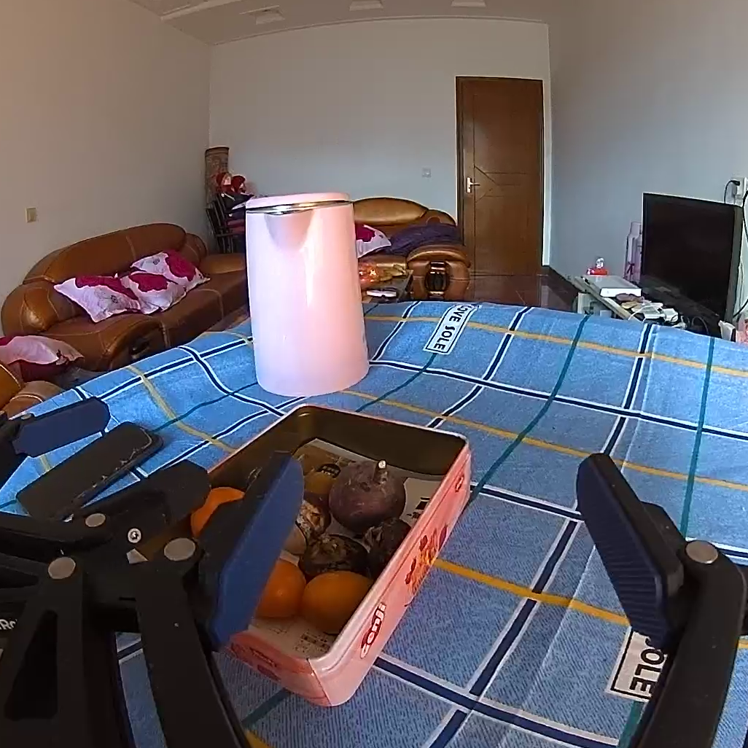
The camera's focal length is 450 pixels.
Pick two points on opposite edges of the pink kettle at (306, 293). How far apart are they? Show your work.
True span ≈ 12.3 cm
Edge pixels: (249, 299), (359, 289)
Span in pixels = √((359 − 249)² + (299 − 289)²) = 110 px
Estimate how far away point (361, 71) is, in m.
3.806
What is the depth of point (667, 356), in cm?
43.7
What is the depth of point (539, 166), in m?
4.254
